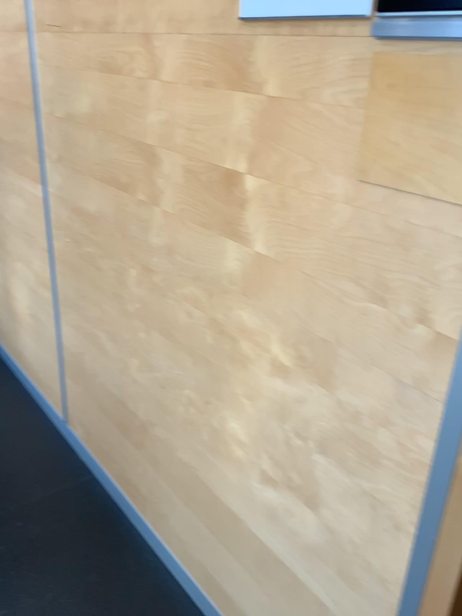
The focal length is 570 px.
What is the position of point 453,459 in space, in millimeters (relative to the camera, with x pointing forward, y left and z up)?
(853, -333, -227)

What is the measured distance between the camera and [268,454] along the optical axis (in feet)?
4.15

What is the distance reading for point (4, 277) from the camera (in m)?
2.83

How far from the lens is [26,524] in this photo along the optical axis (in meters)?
1.99

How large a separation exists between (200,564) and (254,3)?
1486 millimetres

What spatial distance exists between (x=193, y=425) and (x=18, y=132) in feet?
4.66

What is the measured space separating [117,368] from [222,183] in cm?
92

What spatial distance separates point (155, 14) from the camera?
1.24 metres

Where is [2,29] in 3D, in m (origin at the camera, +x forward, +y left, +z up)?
(2.09, 0.84, 1.02)

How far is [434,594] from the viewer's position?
95cm

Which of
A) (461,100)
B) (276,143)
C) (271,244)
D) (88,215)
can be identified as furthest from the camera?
(88,215)

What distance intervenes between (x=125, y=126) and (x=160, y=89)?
0.22m

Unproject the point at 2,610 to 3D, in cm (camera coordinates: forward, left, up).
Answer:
(169, 67, -89)

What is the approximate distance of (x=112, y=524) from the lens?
2009 millimetres

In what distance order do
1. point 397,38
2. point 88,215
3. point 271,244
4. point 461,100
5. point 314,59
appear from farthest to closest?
point 88,215 > point 271,244 > point 314,59 > point 397,38 > point 461,100

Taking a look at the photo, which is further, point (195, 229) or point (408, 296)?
point (195, 229)

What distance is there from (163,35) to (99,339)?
105cm

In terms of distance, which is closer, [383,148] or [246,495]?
[383,148]

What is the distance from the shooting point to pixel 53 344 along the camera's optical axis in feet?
7.56

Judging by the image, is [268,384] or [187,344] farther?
[187,344]

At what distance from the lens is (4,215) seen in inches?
104

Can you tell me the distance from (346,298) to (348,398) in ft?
0.60

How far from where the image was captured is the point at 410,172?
2.65 ft
